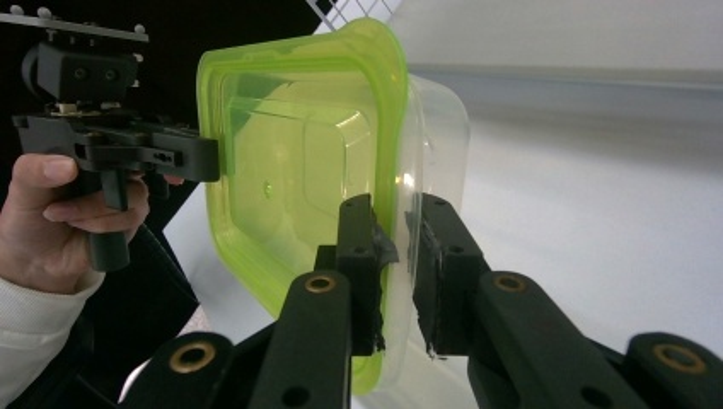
If I'm looking through this camera, how far away is the spot at [205, 299]?
368 mm

Where along the depth axis is the spot at [505, 50], counting from the camera?
266 mm

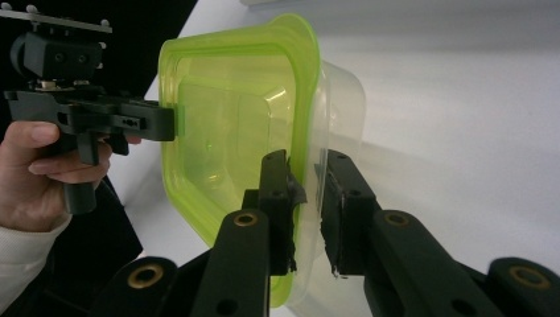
If I'm looking through this camera, how far away is the spot at [90, 145]?
213 mm

Where along the depth axis is the spot at [20, 48], counting from the camera?
210 mm

